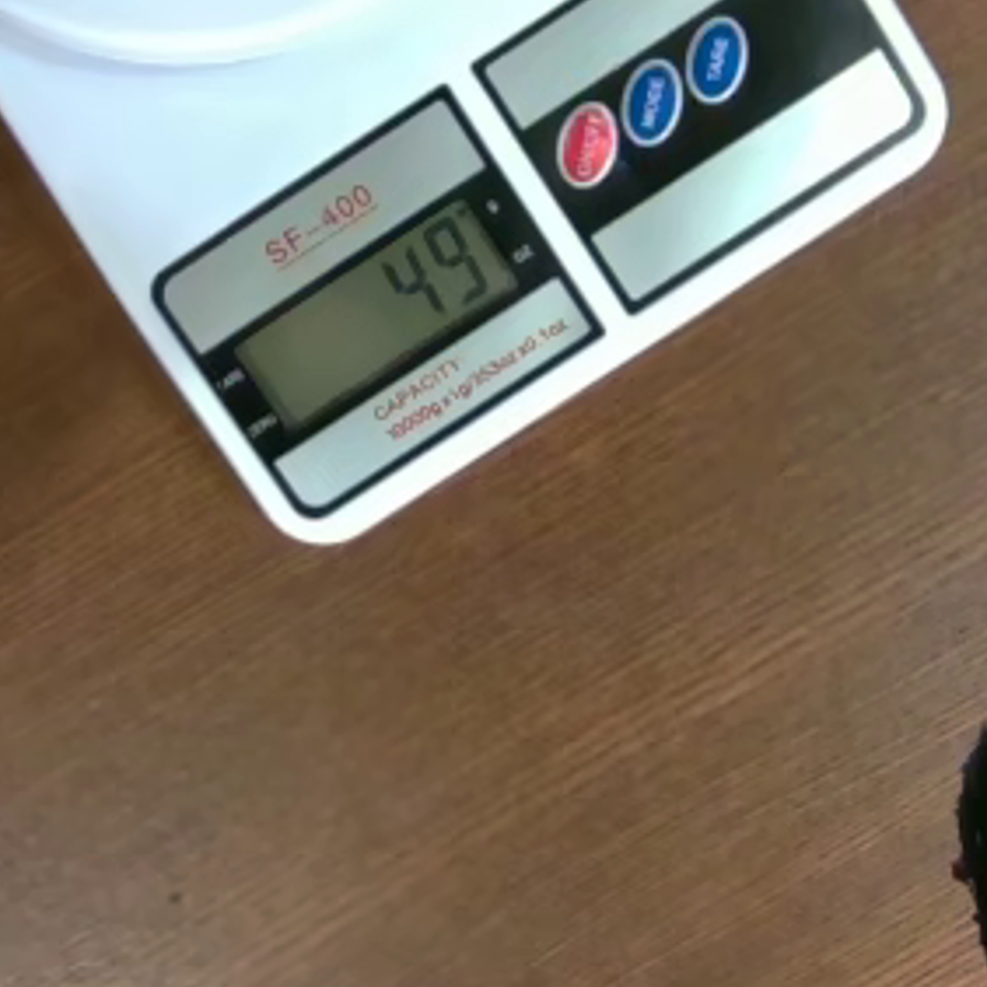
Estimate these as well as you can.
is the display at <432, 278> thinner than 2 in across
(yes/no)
yes
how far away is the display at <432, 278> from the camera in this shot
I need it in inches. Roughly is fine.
approx. 8 in
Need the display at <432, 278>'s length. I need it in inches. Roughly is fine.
approx. 2 in
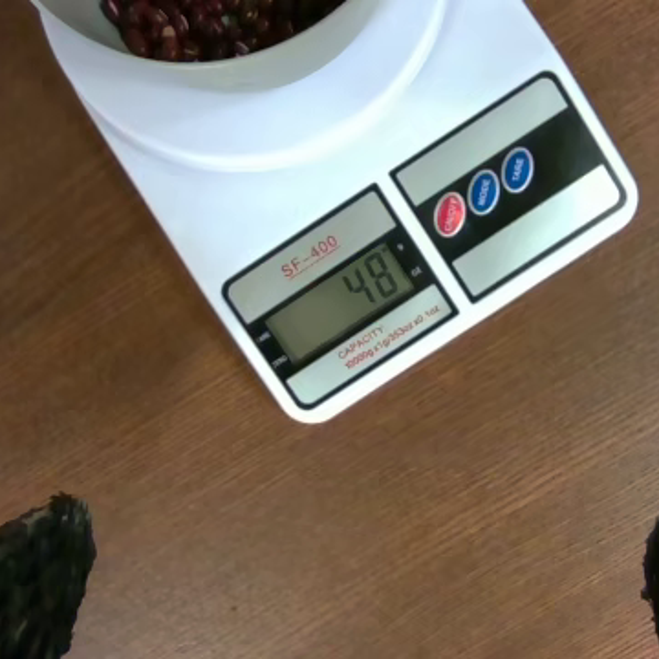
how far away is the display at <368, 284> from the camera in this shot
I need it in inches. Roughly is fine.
approx. 8 in
